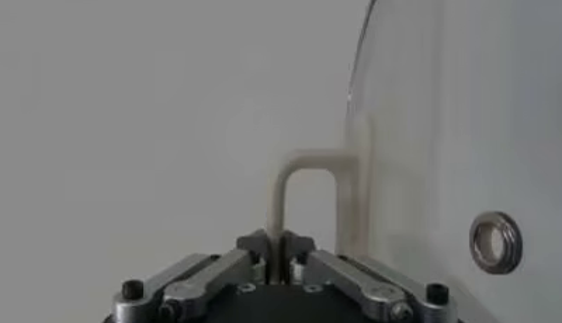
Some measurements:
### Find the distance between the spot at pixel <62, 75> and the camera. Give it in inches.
17.5 in.

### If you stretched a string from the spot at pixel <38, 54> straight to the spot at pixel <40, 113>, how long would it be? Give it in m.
0.060 m.

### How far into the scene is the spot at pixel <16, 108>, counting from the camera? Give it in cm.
44.9 cm.

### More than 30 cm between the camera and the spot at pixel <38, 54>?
Yep.

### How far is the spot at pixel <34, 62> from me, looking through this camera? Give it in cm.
44.5 cm.

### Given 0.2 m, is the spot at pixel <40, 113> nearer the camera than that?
Nope.

